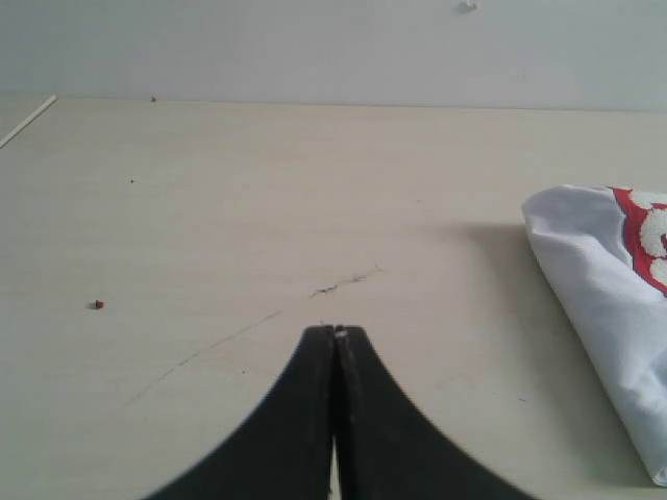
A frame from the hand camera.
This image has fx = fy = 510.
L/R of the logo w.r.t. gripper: Right.
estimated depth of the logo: 39.4 centimetres.
